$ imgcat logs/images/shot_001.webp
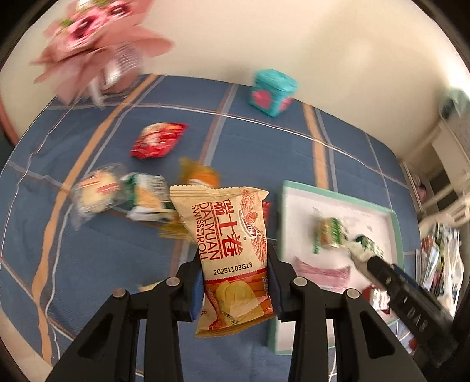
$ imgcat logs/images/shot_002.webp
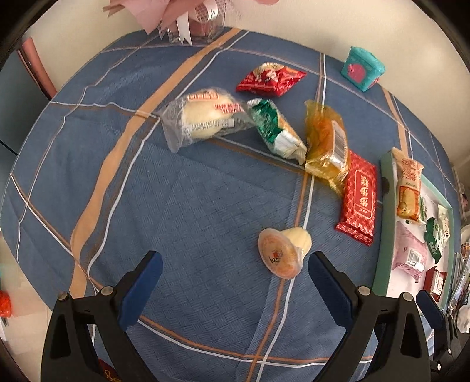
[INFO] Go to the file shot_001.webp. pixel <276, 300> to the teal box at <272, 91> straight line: 14.0 inches
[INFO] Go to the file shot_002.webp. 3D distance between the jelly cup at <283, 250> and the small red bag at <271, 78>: 7.8 inches
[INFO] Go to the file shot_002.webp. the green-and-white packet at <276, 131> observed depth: 5.7 inches
